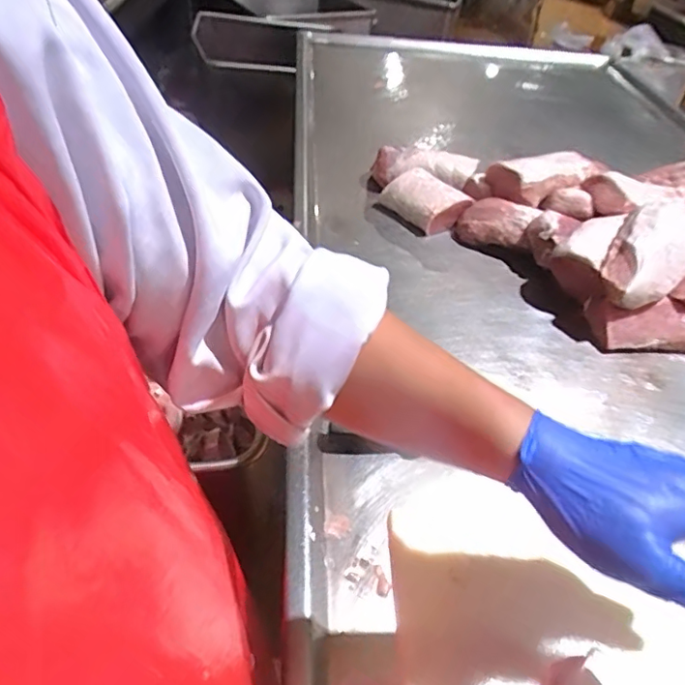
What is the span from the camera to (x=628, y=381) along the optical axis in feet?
2.718

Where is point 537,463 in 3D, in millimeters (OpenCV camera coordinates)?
(105, 66, 300)

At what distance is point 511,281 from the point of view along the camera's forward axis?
1003mm

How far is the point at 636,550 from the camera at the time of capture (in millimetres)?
276

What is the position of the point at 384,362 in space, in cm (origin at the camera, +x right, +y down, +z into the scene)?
(2.7, 1.3, 35.2)

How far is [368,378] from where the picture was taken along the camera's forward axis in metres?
0.354

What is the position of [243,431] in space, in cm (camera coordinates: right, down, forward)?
(-24.8, 22.2, 139.1)

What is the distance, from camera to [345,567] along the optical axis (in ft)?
1.949

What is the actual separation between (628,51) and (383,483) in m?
2.300

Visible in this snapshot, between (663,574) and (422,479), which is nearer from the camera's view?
(663,574)

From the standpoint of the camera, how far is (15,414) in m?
0.191

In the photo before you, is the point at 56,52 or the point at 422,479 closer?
the point at 56,52

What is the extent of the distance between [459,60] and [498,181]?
3.043 ft

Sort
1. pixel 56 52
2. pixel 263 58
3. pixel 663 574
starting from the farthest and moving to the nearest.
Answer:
pixel 263 58 → pixel 663 574 → pixel 56 52

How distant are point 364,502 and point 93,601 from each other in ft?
1.538

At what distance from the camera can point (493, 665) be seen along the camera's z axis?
37.1 centimetres

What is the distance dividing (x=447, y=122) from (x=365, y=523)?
1212 mm

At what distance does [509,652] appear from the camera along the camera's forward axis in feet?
1.222

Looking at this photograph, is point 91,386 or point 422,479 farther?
point 422,479

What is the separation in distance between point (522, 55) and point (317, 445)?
6.165 ft

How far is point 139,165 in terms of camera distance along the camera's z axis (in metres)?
0.279

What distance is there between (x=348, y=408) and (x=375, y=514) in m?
0.326

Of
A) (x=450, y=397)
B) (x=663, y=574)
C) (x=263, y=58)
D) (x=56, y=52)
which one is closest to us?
(x=56, y=52)
